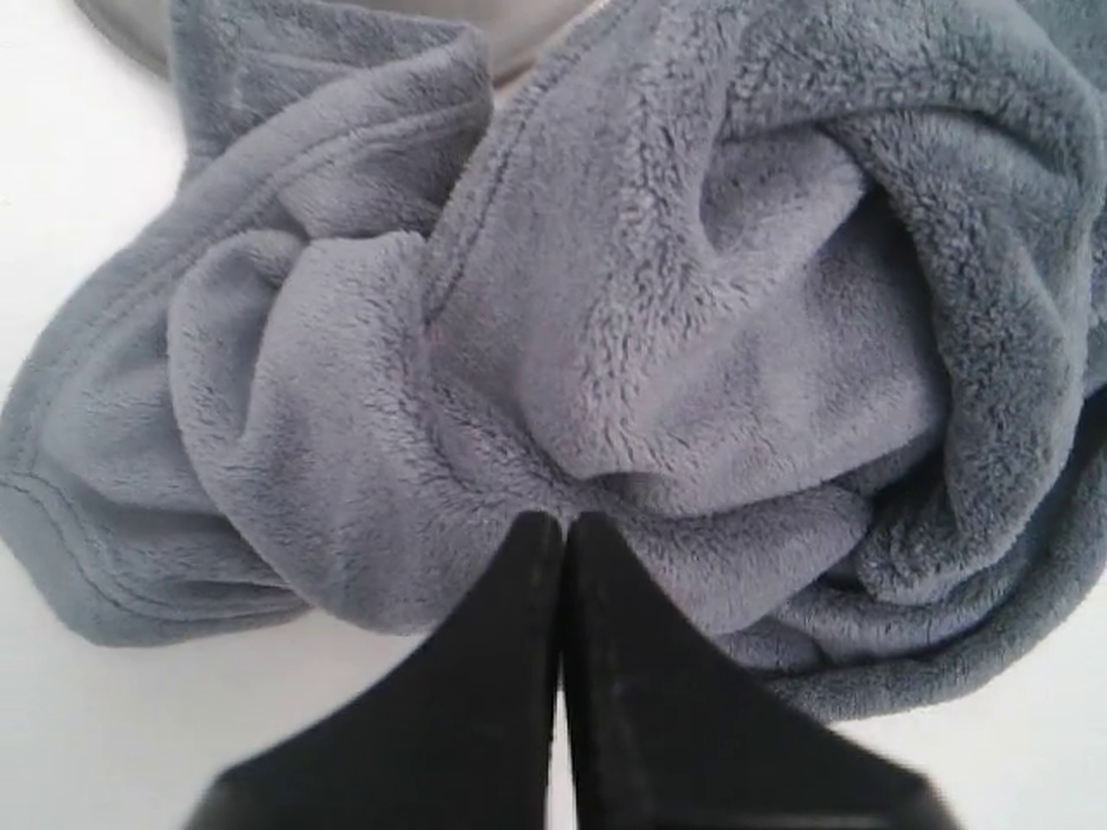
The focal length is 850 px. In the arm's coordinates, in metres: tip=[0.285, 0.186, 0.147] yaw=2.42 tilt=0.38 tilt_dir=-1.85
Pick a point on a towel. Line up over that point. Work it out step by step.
Towel: pixel (751, 293)
Where the gripper would land: (627, 485)
Offset right in the image ≈ 0.027 m
Offset up in the image ≈ 0.049 m
Image right, in the arm's axes = (cos(yaw), sin(yaw)) = (cos(2.42), sin(2.42)) = (-0.751, 0.661)
Image up, in the arm's axes = (-sin(yaw), cos(yaw)) = (-0.661, -0.751)
Move = offset right · image right + offset up · image up = 0.027 · (-0.751, 0.661) + 0.049 · (-0.661, -0.751) = (-0.053, -0.019) m
New position = tip + move = (0.285, 0.186) + (-0.053, -0.019) = (0.232, 0.167) m
Distance to move = √((-0.053)² + (-0.019)²) = 0.056 m
Lined up to begin with (within 0.02 m)? 0.056 ≥ 0.02, so no
